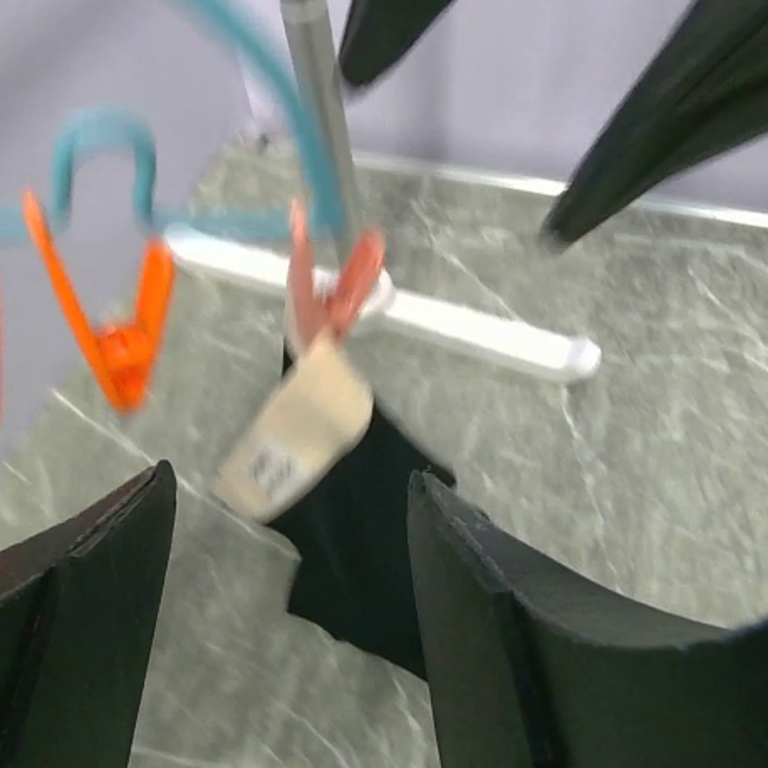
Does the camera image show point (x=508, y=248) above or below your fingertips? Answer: above
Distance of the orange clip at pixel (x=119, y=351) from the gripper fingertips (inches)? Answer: 3.1
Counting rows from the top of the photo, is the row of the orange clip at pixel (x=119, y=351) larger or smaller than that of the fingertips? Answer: smaller
